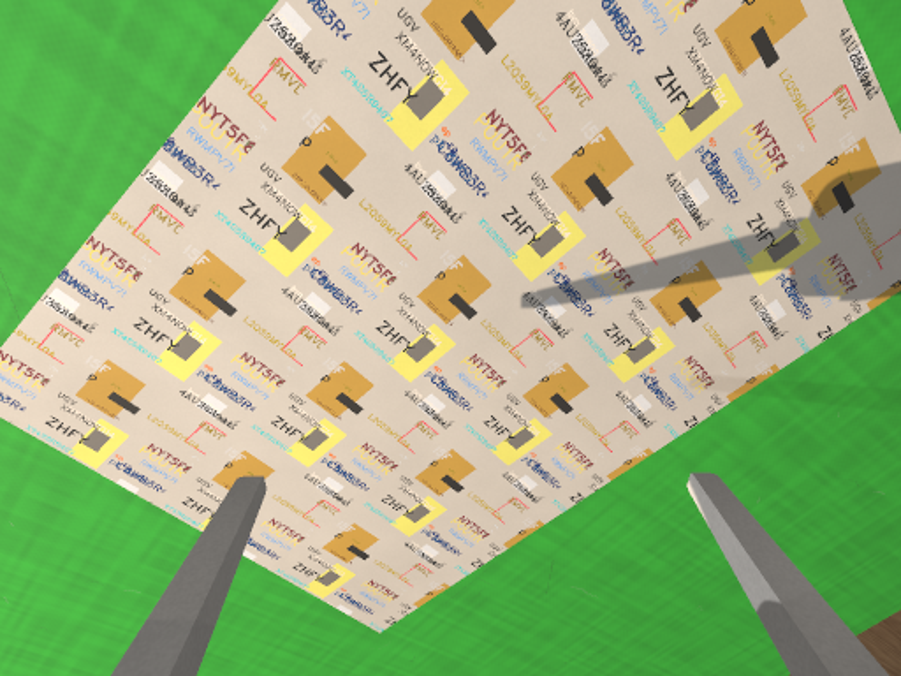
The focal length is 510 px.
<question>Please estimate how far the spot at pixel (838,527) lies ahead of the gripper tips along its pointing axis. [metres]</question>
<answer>About 0.081 metres</answer>
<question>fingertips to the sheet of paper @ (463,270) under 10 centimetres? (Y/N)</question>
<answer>Y</answer>
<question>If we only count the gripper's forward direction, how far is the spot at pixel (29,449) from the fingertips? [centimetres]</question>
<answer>About 6.7 centimetres</answer>
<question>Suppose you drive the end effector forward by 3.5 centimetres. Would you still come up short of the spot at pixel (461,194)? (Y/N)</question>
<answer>Y</answer>
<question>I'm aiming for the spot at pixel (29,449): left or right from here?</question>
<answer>Left</answer>
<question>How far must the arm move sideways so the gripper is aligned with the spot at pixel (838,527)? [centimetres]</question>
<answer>Right by 18.4 centimetres</answer>
